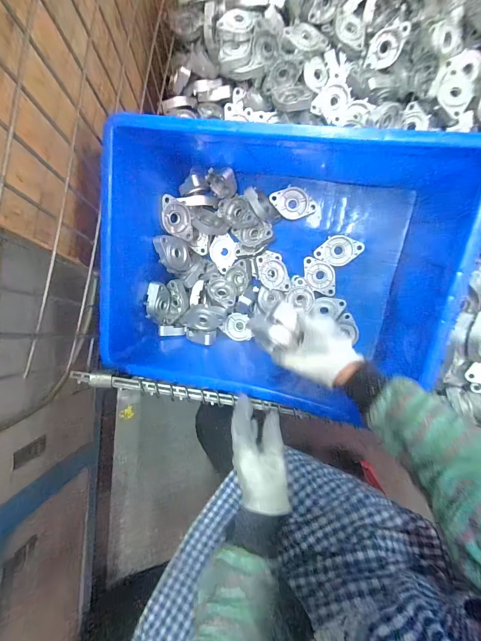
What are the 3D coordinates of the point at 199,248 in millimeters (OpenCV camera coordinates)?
(-92, -163, 708)

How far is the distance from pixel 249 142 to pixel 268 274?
0.262 meters

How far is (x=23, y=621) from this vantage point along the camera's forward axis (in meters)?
0.535

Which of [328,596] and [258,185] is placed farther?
[258,185]

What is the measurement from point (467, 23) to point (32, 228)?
37.26 inches

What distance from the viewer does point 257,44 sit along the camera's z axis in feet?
2.251

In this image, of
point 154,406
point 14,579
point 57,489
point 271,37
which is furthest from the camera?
point 154,406

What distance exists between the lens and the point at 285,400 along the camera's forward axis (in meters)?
0.498

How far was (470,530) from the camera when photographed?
253 mm

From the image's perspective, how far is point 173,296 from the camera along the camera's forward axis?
682mm

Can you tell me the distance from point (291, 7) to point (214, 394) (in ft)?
2.601

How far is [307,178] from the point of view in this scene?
2.179 ft

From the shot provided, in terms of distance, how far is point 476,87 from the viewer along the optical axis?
0.621 metres

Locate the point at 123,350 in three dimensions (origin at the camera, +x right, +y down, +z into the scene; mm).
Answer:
(-222, 56, 594)

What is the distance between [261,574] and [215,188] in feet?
2.136

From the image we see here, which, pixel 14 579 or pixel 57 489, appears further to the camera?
pixel 57 489

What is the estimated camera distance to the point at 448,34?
620 millimetres

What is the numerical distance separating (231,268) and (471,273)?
473 millimetres

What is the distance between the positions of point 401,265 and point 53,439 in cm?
76.4

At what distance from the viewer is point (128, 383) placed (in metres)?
0.509

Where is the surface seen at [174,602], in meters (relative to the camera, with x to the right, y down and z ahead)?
(-0.099, 0.421, 0.467)

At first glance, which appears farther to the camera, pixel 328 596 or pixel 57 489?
pixel 57 489

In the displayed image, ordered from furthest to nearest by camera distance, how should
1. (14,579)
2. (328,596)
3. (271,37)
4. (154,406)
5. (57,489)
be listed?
(154,406)
(271,37)
(57,489)
(14,579)
(328,596)
